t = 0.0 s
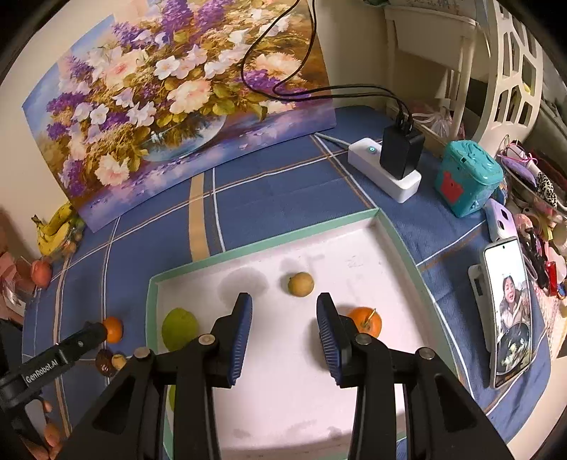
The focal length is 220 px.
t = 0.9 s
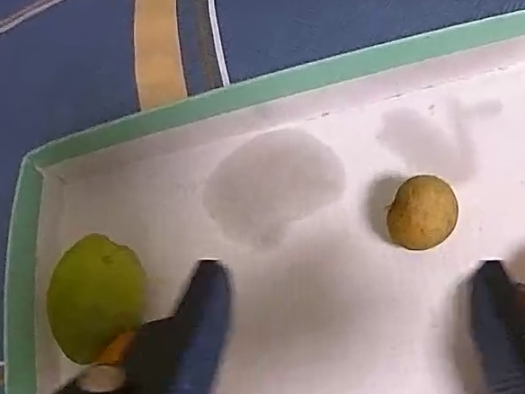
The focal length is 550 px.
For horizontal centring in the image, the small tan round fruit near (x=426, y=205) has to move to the left.
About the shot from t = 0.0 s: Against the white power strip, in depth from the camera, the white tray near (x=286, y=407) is closer.
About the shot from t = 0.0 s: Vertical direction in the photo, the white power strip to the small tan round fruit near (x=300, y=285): down.
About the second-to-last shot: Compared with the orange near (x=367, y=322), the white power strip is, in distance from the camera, farther.
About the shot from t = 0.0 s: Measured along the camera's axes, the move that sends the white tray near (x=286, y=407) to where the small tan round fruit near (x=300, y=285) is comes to 0.01 m right, 0.12 m up and 0.05 m forward.
